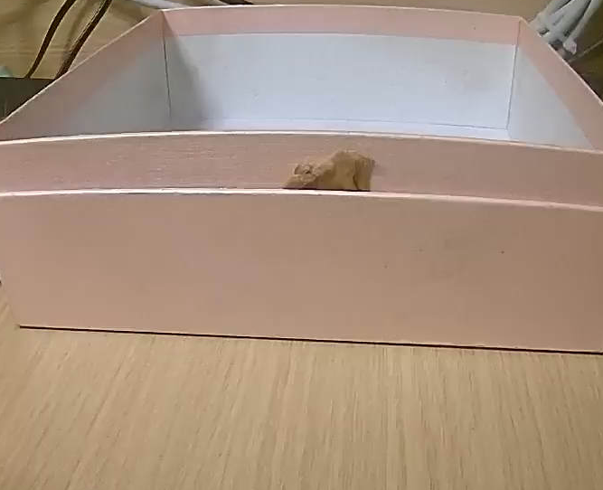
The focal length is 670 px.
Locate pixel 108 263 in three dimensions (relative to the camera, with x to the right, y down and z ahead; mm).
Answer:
(-60, 5, 202)

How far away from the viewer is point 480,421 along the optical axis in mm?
186

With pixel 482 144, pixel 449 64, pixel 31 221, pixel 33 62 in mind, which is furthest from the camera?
pixel 33 62

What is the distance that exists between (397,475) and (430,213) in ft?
0.237

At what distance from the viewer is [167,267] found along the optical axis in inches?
7.89

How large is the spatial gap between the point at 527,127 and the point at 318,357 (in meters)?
0.170

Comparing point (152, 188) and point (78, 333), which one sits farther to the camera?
point (78, 333)

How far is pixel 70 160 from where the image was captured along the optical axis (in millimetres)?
188

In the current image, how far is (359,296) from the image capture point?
0.656ft

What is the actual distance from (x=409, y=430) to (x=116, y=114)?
18.7 centimetres

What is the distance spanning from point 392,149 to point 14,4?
35.4 centimetres

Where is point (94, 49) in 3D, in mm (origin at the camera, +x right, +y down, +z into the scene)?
(-140, -136, 430)

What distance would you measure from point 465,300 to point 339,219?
4.7 centimetres

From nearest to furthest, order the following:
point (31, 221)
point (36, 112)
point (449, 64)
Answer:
point (31, 221), point (36, 112), point (449, 64)

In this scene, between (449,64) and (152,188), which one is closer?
(152,188)

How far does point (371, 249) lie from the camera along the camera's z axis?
0.627 ft

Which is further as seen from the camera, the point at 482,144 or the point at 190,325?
the point at 190,325

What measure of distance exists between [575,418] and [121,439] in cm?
13.6

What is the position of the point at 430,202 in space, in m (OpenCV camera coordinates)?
(0.035, -0.012, 0.182)

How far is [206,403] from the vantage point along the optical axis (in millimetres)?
197

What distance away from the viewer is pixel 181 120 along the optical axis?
358 millimetres

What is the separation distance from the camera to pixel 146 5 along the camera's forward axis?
1.287 feet

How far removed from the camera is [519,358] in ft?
0.684
